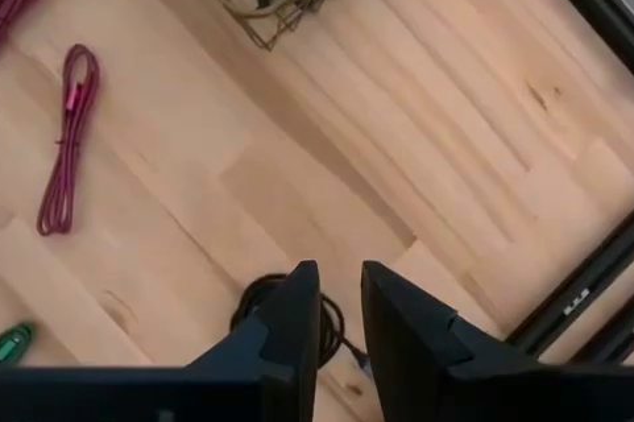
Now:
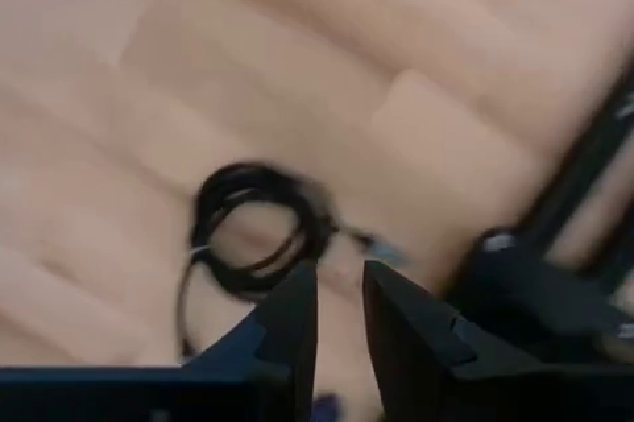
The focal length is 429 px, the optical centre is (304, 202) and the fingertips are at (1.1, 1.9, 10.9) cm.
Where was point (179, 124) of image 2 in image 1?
[248, 234]
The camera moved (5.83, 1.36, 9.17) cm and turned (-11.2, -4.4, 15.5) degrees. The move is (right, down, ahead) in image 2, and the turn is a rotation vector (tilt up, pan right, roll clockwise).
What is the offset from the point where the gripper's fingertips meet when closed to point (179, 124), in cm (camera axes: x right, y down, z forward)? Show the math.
In image 1: (248, 234)
Lens distortion: small
Without the rotation = (248, 234) rotated by (11.2, 4.4, -15.5) degrees = (280, 160)
Shift in x = 280 - 179 = 101 px
Pixels from centre = 280 - 304 = -24 px
Depth = (focal length × move right - pixels from centre × move ahead) / shift = (429 × 5.83 - (-24) × 9.17) / 101 = (2501.07 - (-220.08)) / 101 = 2721.15 / 101 = 26.9 cm
Right of the camera = (x - centre x) × depth / focal length = (179 - 304) × 26.9 / 429 = -7.8 cm
Down from the camera = (y - centre y) × depth / focal length = (124 - 202) × 26.9 / 429 = -4.9 cm
From the fingertips = (right, down, depth) - fingertips = (-7.8, -4.9, 26.9) - (1.1, 1.9, 10.9) = (-8.9, -6.8, 16.0) cm
Between the fingers? no
